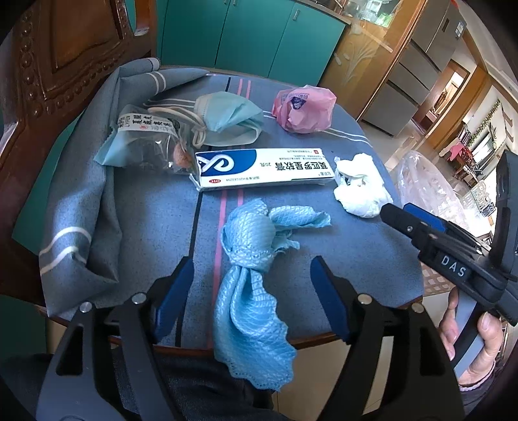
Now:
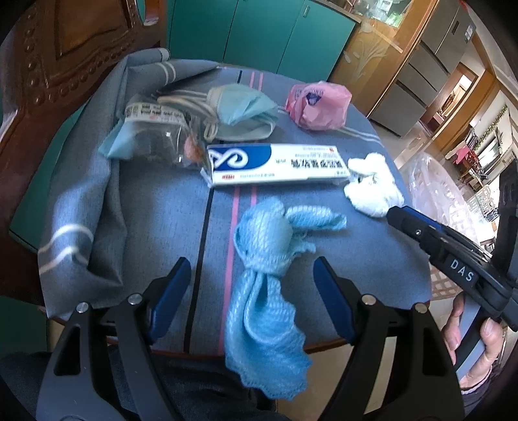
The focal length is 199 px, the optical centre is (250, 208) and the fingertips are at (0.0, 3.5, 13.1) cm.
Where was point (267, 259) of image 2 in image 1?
[249, 255]
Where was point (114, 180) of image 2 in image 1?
[109, 187]
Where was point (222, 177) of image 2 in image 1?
[209, 181]
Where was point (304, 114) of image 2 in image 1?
[290, 118]
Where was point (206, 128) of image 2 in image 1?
[195, 135]
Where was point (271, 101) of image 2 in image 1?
[257, 107]
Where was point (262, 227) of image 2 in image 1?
[245, 225]
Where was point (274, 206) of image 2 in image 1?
[257, 206]
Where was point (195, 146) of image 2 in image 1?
[184, 153]
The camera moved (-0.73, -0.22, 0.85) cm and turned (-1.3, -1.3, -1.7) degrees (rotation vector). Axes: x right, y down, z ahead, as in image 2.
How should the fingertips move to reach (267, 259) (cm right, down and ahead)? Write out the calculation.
In image 1: (249, 255)
Lens distortion: small
With the camera's turn undone = (249, 255) rotated by (1.3, 1.3, 1.7) degrees = (252, 250)
Shift in x = 252 - 267 = -15 px
Pixels from centre = 252 - 250 = 2 px
Depth = (focal length · move right - pixels from centre · move ahead) / shift = (199 · (-0.73) - 2 · 0.85) / (-15) = (-145.27 - 1.7) / (-15) = -146.97 / (-15) = 9.8 cm
Right of the camera = (x - centre x) · depth / focal length = (267 - 250) · 9.8 / 199 = 0.8 cm
Down from the camera = (y - centre y) · depth / focal length = (259 - 208) · 9.8 / 199 = 2.5 cm
From the fingertips = (right, down, depth) - fingertips = (0.8, 2.5, 9.8) - (0.0, 3.5, 13.1) = (0.8, -1.0, -3.3) cm
Between the fingers? maybe
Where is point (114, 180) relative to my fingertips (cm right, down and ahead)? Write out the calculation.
In image 1: (109, 187)
Lens distortion: too large to triangulate
Depth by eye ≈ 11.2 cm
Right of the camera ≈ -9.3 cm
Down from the camera ≈ -1.9 cm
From the fingertips = (right, down, depth) - fingertips = (-9.3, -1.9, 11.2) - (0.0, 3.5, 13.1) = (-9.3, -5.4, -1.9) cm
Between the fingers? no
